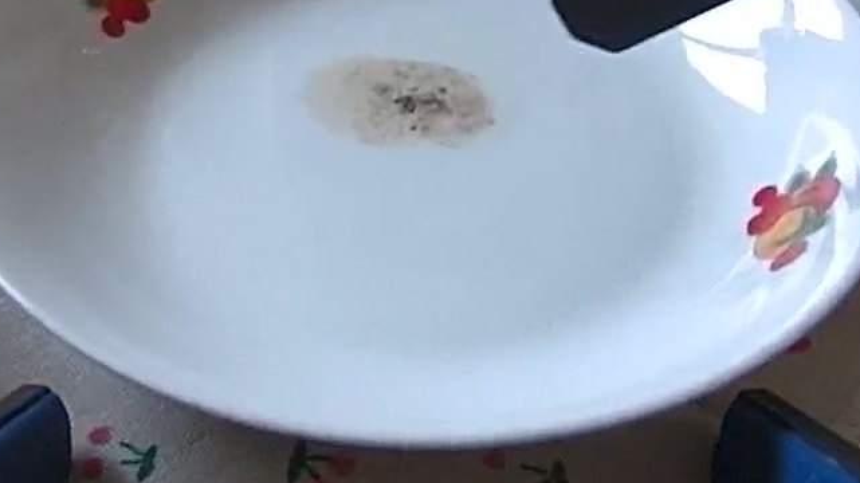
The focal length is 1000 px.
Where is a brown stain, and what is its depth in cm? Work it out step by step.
Location: (408, 132)
Opposite edges: (309, 101), (490, 101)
Span in pixels = 490 - 309 = 181 px
Real span ≈ 3.8 cm
Depth = focal length × real span / span in pixels = 1000 × 3.8 / 181 = 21.0 cm
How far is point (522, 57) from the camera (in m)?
0.218
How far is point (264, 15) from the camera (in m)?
0.228
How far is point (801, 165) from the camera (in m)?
0.176
